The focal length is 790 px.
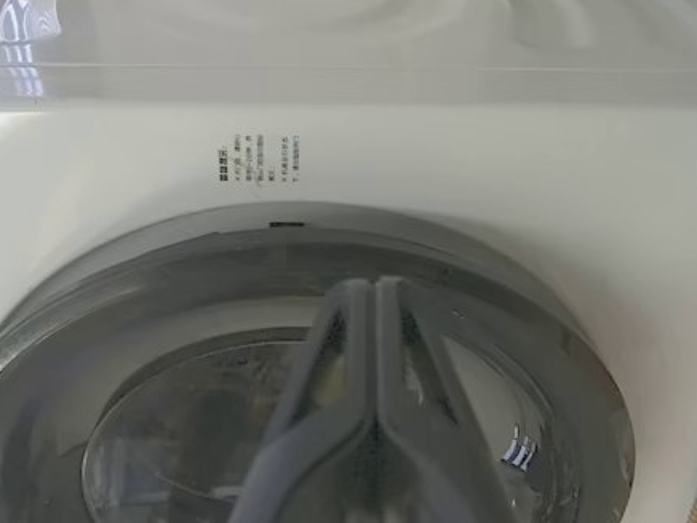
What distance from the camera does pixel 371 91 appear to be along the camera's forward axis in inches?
16.16

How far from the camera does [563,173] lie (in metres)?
0.43

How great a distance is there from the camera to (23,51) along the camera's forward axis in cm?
43.0

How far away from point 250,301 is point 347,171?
8.7 cm

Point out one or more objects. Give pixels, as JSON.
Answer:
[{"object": "door", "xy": [16, 434]}]

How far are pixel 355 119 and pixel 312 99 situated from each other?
0.082 ft

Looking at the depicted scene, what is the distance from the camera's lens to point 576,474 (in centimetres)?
51.7

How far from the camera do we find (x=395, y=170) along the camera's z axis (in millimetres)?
422

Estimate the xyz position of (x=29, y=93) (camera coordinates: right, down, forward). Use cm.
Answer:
(-16.5, -8.7, 39.6)

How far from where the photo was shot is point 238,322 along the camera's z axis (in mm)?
440

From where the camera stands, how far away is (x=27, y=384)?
1.436 feet

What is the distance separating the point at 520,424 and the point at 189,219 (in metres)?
0.25

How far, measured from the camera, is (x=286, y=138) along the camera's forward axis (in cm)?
41.2

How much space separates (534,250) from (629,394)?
0.14m

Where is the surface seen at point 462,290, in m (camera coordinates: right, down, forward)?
(0.060, 0.014, 0.419)
